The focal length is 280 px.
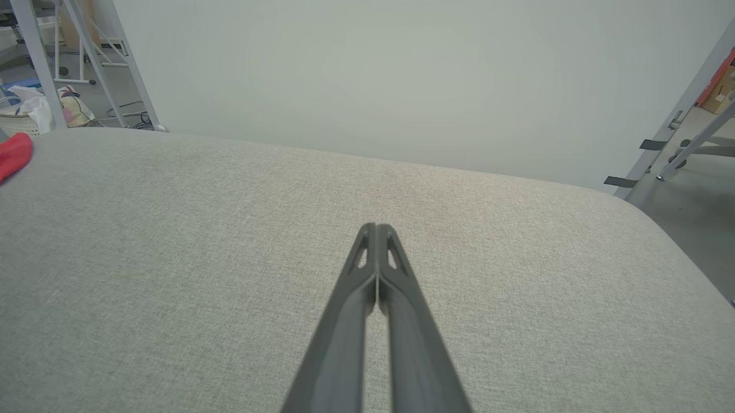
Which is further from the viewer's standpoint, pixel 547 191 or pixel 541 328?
pixel 547 191

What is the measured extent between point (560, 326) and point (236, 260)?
0.963 feet

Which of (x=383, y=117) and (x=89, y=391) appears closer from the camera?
(x=89, y=391)

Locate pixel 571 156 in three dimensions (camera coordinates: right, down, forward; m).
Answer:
(0.439, -0.103, 0.595)

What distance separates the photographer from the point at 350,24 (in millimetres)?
523

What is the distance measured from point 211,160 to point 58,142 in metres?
0.294

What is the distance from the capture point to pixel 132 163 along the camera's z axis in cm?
38.6

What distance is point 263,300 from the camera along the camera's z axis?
9.22 inches

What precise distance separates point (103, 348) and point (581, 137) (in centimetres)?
77.3

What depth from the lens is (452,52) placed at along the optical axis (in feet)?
1.701

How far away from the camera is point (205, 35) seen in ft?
1.941

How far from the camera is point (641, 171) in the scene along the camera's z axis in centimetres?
58.6

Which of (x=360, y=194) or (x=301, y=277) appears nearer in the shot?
(x=301, y=277)

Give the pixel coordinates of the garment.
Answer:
(13, 156)

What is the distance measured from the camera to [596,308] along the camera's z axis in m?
0.253

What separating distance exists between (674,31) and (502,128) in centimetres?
29.9

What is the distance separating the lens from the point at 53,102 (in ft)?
3.083

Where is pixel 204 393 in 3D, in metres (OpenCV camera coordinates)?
(-0.109, 0.127, 0.184)
